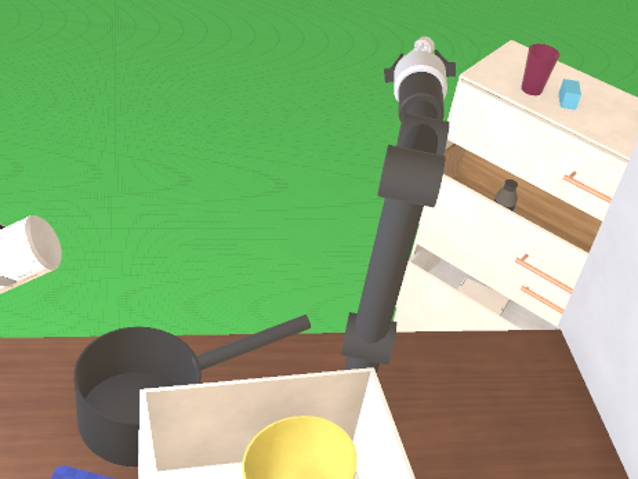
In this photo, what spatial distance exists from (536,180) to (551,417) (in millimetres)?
826

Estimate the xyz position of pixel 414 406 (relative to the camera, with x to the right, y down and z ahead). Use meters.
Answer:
(0.140, 0.245, 1.456)

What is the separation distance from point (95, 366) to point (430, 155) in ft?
1.915

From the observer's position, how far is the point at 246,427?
1.283m

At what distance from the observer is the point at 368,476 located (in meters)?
1.306

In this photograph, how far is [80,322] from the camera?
8.527ft

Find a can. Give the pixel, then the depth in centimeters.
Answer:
[14,254], 118.5 centimeters

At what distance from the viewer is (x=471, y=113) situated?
7.268ft

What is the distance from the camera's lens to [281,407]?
127.3cm

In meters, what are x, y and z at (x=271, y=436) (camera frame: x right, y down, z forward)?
(-0.061, 0.253, 1.260)

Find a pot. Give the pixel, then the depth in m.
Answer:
[144, 366], 1.416 m

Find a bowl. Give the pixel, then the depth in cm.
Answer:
(300, 464), 126.4 cm

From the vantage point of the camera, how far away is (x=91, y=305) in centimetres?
264.9

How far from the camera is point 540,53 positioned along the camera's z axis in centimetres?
216.0

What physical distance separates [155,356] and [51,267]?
10.08 inches

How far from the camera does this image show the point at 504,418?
146.4 cm
